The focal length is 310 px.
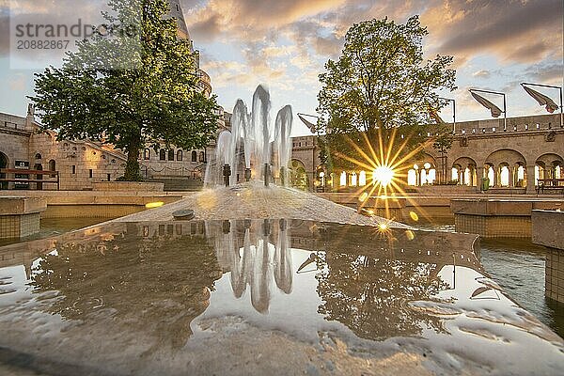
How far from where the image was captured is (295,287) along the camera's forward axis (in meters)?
2.19

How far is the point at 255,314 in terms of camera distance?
1714mm

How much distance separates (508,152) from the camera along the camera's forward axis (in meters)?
30.5

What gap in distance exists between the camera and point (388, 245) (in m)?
3.62

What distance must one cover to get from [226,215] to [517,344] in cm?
560

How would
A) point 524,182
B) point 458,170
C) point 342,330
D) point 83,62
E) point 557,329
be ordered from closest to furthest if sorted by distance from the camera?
point 342,330
point 557,329
point 83,62
point 524,182
point 458,170

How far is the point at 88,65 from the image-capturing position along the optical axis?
16.0 m

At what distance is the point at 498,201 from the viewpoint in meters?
7.88

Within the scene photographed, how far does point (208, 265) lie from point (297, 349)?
1541mm

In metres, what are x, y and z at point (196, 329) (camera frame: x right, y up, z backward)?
(-0.41, -0.69, -1.52)

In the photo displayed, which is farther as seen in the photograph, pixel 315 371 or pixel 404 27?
pixel 404 27

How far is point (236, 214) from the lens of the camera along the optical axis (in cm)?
665

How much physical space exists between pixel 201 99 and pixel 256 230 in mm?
14483

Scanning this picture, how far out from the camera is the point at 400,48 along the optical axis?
68.0ft

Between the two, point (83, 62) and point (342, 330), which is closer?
point (342, 330)

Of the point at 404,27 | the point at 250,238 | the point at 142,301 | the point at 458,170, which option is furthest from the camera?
the point at 458,170

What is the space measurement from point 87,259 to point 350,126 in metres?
20.1

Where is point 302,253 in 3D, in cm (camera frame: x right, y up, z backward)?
(21, -69, -329)

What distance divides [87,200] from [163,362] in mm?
12303

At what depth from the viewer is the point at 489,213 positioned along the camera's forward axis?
7816mm

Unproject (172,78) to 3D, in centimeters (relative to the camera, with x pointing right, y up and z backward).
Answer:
(-600, 600, -1722)

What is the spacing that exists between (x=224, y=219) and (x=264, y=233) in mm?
1795

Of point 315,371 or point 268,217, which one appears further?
point 268,217
